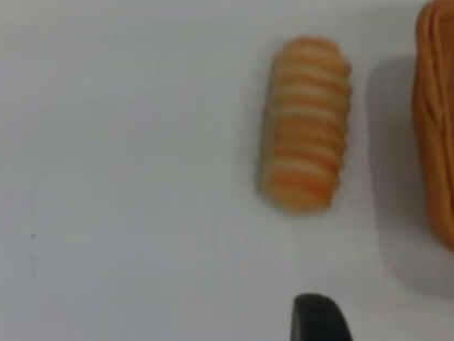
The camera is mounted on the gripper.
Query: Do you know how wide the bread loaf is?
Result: ~62 millimeters.
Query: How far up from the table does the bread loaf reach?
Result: ~41 millimeters.
